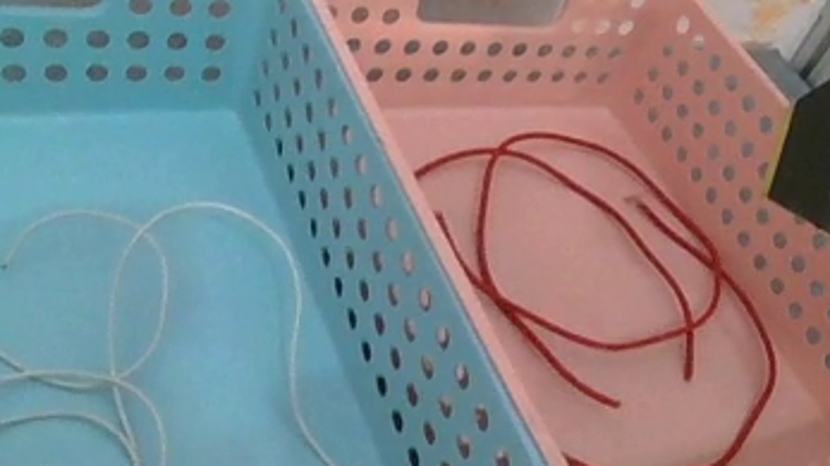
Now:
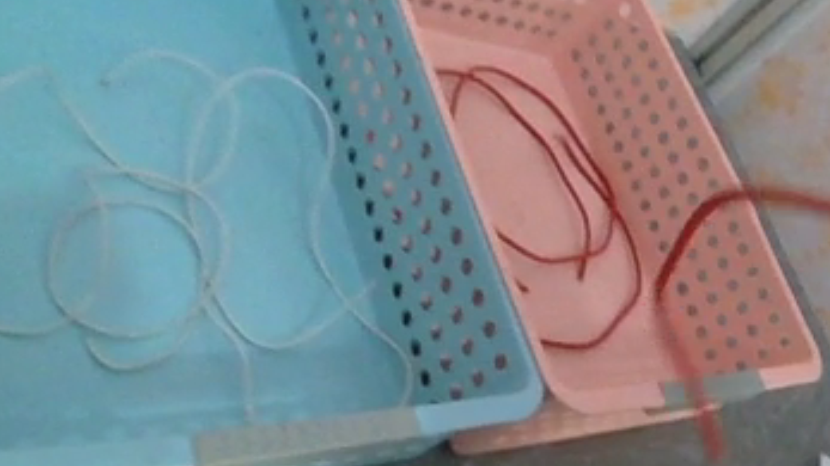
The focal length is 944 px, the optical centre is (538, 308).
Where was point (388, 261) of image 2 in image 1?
[398, 420]
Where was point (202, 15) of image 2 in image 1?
[143, 154]
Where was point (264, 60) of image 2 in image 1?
[226, 191]
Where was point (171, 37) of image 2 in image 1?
[100, 189]
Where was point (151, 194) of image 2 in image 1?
[69, 397]
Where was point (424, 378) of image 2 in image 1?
out of view
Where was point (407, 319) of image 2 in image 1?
out of view
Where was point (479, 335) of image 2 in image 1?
out of view
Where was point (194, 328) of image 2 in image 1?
out of view
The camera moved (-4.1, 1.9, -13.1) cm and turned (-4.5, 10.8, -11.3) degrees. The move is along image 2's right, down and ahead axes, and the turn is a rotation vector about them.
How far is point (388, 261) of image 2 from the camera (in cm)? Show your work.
In image 1: (398, 420)
Lens distortion: small
Corrected for the turn = (398, 420) rotated by (4.5, -10.8, 11.3) degrees = (198, 300)
Shift in x = 198 − 388 = -190 px
Pixels from centre = 198 − 538 = -340 px
Depth = (focal length × move right − pixels from centre × move ahead) / shift = (944 × (-4.1) − (-340) × (-13.1)) / (-190) = (-3870.4 − 4454) / (-190) = -8324.4 / (-190) = 43.8 cm
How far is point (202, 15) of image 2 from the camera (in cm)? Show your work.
In image 1: (143, 154)
Lens distortion: small
Corrected for the turn = (143, 154) rotated by (4.5, -10.8, 11.3) degrees = (-44, -47)
Shift in x = -44 − 202 = -246 px
Pixels from centre = -44 − 538 = -582 px
Depth = (focal length × move right − pixels from centre × move ahead) / shift = (944 × (-4.1) − (-582) × (-13.1)) / (-246) = (-3870.4 − 7624.2) / (-246) = -11494.6 / (-246) = 46.7 cm
